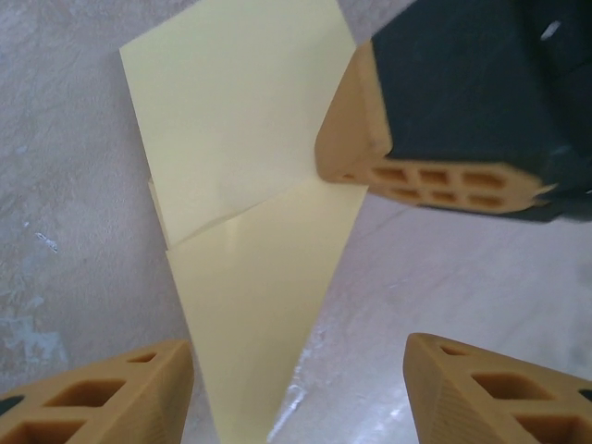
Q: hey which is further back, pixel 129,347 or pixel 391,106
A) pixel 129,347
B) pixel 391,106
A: A
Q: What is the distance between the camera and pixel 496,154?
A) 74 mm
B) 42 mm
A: A
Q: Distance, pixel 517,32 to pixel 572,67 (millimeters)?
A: 13 mm
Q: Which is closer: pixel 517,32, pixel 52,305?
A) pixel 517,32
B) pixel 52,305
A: A
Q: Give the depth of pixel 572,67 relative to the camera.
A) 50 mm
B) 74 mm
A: B
